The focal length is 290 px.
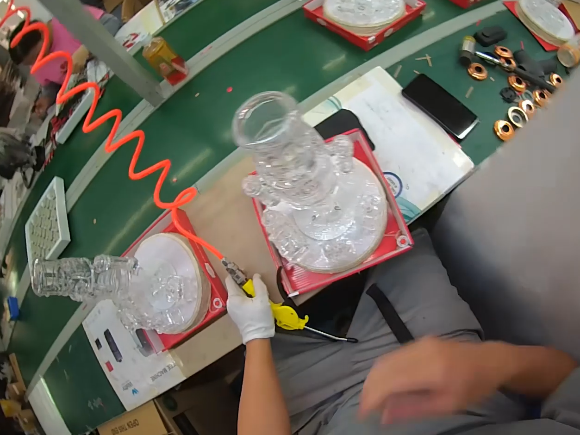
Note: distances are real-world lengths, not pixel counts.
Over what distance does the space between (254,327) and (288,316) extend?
6.6 cm

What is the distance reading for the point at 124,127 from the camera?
2.418 feet

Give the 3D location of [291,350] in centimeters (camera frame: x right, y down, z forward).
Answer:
(-0.6, 28.5, 56.9)

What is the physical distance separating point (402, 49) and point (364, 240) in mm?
462

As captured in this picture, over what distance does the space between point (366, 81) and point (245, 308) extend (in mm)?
516

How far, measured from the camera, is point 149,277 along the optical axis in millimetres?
547

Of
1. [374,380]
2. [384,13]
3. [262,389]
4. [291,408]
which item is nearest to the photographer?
[374,380]

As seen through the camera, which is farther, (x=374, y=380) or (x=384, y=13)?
(x=384, y=13)

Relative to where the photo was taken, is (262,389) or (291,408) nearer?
(262,389)

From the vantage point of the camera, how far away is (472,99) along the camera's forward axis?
0.488 meters

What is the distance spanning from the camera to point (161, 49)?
0.573 m

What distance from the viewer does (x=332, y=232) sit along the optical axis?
47.6 centimetres

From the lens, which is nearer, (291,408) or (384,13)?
(291,408)

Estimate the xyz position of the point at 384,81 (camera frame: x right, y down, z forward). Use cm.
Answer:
(19.4, -29.4, 54.0)

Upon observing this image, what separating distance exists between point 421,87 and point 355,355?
555 mm

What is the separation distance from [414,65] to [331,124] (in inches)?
9.49

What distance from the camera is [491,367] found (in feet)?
0.581

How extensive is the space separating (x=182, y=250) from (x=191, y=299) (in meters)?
0.101

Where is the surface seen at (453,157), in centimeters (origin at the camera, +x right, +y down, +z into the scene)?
(31.3, -11.8, 48.0)

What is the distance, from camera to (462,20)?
0.527 meters

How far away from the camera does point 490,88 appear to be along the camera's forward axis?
48.3 centimetres

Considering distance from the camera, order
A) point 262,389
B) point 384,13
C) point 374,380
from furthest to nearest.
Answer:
point 384,13, point 262,389, point 374,380

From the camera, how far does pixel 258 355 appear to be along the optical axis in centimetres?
44.6
